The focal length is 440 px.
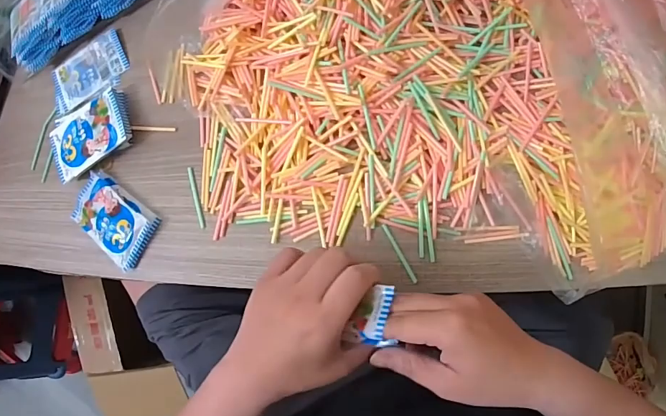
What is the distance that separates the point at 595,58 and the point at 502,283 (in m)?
0.234

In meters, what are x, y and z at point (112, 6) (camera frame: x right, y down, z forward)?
(-0.269, -0.246, 0.451)

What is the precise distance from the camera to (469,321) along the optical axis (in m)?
0.283

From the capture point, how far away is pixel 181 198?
442 mm

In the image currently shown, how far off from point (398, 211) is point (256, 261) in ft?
0.474

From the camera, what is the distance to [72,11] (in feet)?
1.424

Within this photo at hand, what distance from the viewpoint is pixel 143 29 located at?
1.522ft

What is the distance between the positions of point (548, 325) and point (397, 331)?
205mm

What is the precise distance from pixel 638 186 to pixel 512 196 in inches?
5.13

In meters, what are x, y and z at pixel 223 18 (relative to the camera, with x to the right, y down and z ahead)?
(-0.118, -0.204, 0.437)

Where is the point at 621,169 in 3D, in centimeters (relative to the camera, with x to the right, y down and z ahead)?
(27.3, -3.5, 35.3)

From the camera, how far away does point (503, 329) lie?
0.285 metres

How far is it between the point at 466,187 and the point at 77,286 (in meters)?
0.835

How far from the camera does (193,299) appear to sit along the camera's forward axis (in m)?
0.491

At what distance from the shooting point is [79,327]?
0.824 meters

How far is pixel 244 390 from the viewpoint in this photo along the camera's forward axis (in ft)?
1.012

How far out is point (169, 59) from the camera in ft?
1.495
